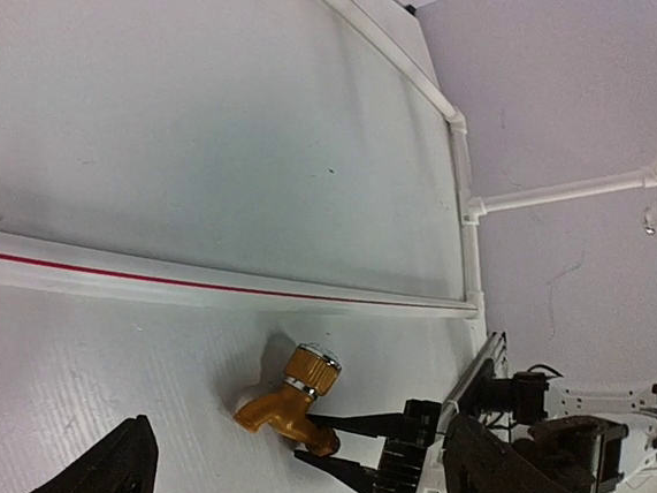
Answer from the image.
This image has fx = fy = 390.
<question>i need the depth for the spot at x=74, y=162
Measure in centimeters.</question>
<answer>19</answer>
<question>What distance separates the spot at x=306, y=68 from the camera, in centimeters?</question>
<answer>39</answer>
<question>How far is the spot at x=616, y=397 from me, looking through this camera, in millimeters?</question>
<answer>435</answer>
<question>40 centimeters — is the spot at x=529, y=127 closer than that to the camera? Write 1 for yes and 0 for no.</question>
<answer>0</answer>
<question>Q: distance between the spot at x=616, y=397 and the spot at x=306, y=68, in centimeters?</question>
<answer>60</answer>
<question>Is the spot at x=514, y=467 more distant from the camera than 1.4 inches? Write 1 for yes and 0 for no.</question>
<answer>1</answer>
